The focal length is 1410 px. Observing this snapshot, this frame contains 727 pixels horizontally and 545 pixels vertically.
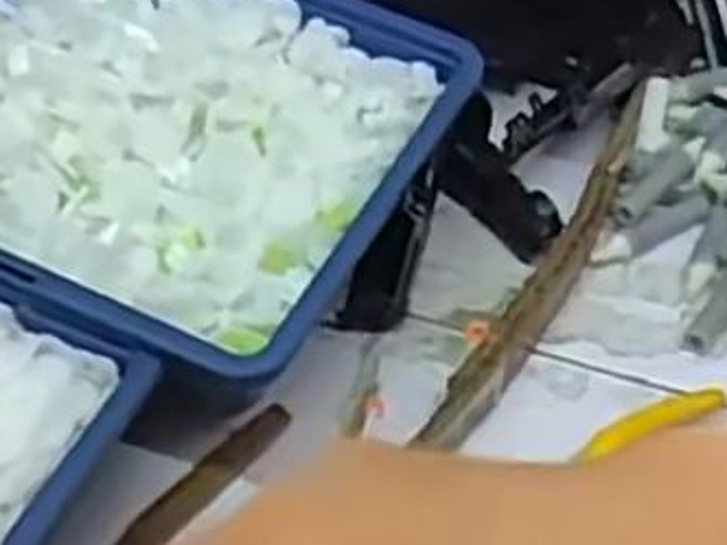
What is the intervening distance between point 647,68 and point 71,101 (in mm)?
211

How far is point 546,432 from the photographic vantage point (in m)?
0.419

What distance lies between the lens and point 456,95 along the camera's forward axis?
17.24 inches

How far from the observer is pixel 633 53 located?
51.5 cm

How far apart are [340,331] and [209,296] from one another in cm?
6.0

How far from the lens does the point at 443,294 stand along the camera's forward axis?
467 mm

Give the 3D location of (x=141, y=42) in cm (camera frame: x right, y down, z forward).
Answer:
(-6.7, -7.0, 43.9)

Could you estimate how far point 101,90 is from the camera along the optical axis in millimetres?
430

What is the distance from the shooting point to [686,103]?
20.18 inches

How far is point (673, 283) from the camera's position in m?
0.464

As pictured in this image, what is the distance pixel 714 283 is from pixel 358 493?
21.3cm

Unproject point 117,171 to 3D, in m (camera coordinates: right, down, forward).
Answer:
(-0.071, -0.030, 0.424)

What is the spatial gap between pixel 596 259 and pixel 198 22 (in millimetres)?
149

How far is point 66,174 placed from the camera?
1.381ft

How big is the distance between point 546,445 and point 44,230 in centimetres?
15.4

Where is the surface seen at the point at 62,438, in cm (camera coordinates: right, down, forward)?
(-7.1, 3.9, 35.4)

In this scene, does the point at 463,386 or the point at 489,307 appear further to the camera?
the point at 489,307

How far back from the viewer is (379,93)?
428mm

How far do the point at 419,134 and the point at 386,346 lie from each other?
0.223ft
